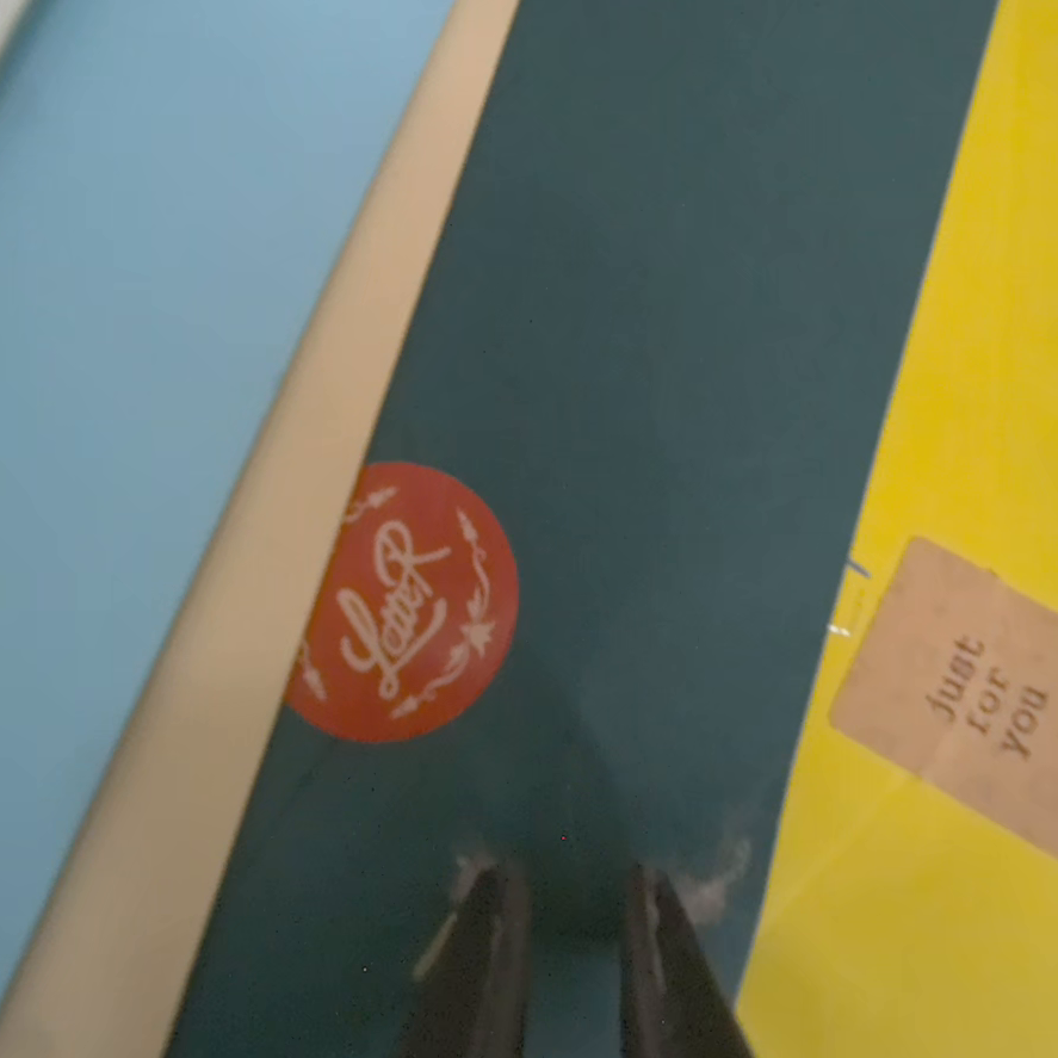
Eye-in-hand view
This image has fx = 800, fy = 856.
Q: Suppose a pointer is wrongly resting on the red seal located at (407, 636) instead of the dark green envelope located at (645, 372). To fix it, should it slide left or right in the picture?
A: right
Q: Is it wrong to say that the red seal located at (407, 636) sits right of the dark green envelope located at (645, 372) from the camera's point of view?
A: yes
